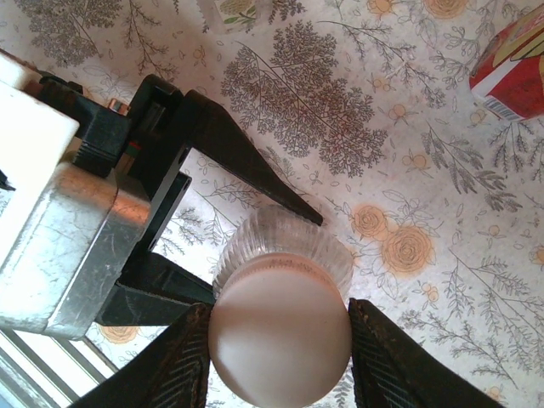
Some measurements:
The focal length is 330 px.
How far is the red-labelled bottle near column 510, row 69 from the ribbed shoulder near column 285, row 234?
Approximately 8.3 inches
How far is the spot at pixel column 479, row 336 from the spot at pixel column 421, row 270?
Approximately 3.1 inches
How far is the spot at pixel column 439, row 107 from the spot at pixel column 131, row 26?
Approximately 11.0 inches
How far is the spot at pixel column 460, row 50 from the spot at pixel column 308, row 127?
Approximately 5.7 inches
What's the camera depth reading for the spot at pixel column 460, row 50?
Approximately 11.1 inches
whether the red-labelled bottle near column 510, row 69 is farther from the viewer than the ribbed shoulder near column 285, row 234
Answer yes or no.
Yes
